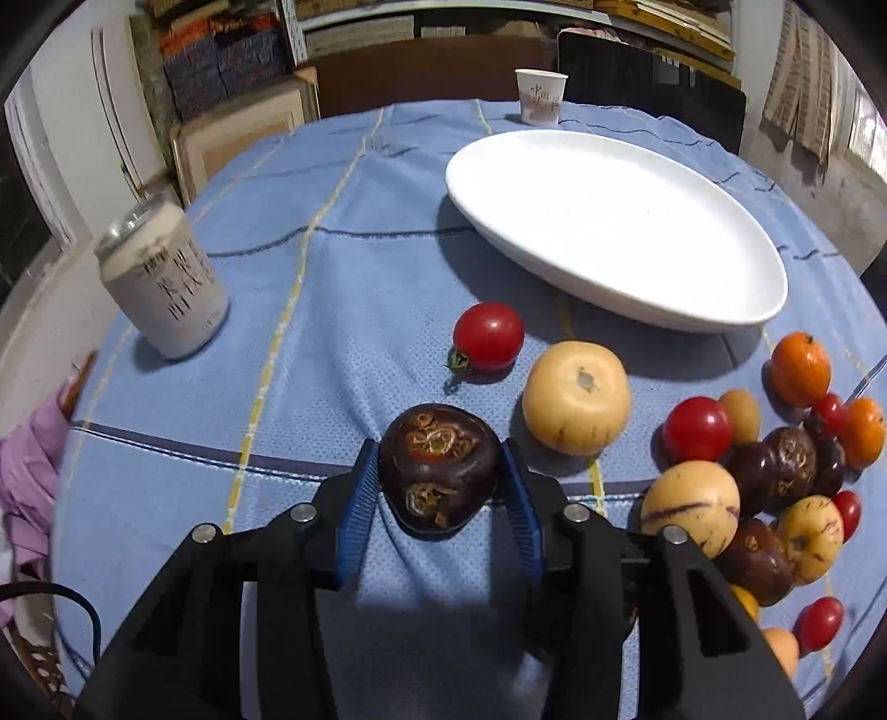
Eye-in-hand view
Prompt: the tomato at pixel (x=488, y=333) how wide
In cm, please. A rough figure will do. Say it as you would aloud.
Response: three centimetres

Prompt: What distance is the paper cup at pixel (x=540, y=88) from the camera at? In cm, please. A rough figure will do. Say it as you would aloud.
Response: thirty-two centimetres

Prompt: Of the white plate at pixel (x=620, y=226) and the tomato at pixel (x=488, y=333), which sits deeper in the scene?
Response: the white plate

